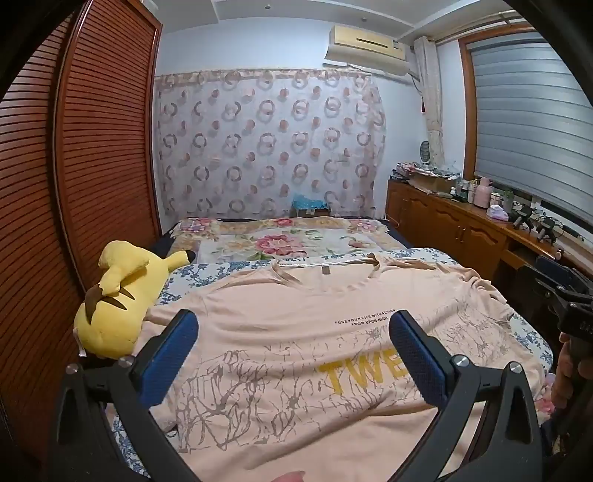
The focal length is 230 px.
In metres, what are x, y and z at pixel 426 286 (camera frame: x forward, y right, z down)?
(0.394, 0.262, 0.078)

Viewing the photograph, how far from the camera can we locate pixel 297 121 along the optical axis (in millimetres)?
1897

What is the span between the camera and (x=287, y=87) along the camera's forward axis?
174.2 cm

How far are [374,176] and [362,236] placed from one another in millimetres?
1112

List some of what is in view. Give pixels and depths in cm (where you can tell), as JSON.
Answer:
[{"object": "peach T-shirt", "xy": [297, 297], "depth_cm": 37.6}, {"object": "floral blanket", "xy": [289, 237], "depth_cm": 132.7}, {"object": "slatted wooden wardrobe", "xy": [93, 167]}, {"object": "yellow plush toy", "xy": [115, 297], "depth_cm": 42.8}]

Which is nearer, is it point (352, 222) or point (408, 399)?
point (408, 399)

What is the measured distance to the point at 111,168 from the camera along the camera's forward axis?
0.700 metres

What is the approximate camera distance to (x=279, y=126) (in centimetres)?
189.8

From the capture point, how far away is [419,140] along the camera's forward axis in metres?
2.086

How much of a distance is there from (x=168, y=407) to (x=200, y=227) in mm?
1277

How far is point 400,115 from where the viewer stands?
195.3 centimetres

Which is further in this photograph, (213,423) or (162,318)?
(162,318)

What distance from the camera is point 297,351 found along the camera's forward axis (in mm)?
270

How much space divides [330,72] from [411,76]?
3.221 ft

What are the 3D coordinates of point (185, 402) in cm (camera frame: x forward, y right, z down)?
(17.9, -11.5, 16.4)

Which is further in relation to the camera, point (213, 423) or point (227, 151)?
point (227, 151)

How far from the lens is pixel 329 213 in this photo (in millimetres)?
2036

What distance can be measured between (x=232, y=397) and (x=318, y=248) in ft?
3.388
